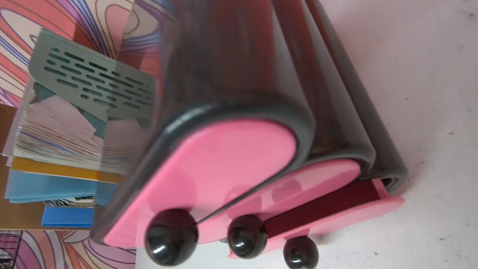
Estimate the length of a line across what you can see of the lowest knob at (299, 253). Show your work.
True size ≈ 2.9 cm
Edge pixels: (283, 253), (318, 253)
Apparent size = 318 - 283 = 35 px
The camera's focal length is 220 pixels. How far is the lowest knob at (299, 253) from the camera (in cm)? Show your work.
Distance = focal length · true size / apparent size = 220 · 2.9 / 35 = 18.2 cm
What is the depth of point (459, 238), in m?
0.144
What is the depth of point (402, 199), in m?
0.145
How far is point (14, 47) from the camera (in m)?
0.406
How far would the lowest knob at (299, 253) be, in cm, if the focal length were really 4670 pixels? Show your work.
Distance = focal length · true size / apparent size = 4670 · 2.9 / 35 = 386.9 cm
